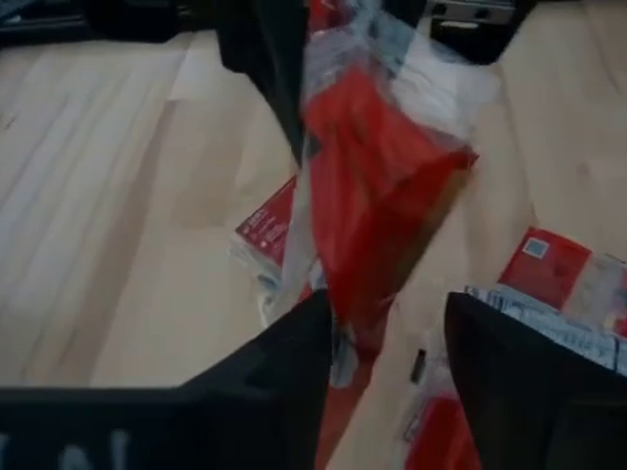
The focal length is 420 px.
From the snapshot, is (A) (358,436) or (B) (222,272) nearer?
(A) (358,436)

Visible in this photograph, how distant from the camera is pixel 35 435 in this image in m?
0.037

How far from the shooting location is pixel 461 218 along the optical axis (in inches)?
11.87

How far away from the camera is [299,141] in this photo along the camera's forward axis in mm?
141

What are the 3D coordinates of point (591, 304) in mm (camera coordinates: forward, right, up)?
(238, 168, -42)

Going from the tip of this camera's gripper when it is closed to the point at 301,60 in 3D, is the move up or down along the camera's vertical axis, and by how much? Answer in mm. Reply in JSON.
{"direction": "up", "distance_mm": 80}

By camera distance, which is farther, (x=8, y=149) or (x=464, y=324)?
(x=8, y=149)

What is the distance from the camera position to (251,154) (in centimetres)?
37.9

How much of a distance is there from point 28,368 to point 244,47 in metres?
0.269

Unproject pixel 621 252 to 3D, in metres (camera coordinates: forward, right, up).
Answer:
(0.263, 0.207, -0.012)

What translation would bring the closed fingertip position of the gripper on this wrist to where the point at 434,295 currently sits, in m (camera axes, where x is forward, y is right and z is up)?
(0.166, 0.059, -0.020)

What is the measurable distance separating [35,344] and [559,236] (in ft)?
1.206

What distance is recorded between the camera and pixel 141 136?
0.419m

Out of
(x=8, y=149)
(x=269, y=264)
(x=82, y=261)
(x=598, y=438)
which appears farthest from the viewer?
(x=8, y=149)

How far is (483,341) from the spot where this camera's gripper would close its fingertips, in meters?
0.032

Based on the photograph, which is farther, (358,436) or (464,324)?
(358,436)

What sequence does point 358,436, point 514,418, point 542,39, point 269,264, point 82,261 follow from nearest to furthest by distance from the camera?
point 514,418 → point 358,436 → point 269,264 → point 82,261 → point 542,39

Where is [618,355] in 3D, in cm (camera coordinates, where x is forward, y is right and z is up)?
(21.4, 16.7, -6.6)

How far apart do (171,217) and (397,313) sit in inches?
7.84

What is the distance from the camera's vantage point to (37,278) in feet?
1.137

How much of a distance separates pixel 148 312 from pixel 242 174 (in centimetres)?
13.3

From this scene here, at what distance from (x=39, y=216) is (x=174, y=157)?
121 mm

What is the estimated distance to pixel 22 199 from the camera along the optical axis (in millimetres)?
400

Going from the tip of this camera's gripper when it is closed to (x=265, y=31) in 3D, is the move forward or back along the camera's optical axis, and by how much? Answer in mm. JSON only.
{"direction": "forward", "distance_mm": 42}

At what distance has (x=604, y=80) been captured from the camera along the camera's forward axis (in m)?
0.351

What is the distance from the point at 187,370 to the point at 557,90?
37.4 centimetres

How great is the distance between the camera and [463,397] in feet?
0.293
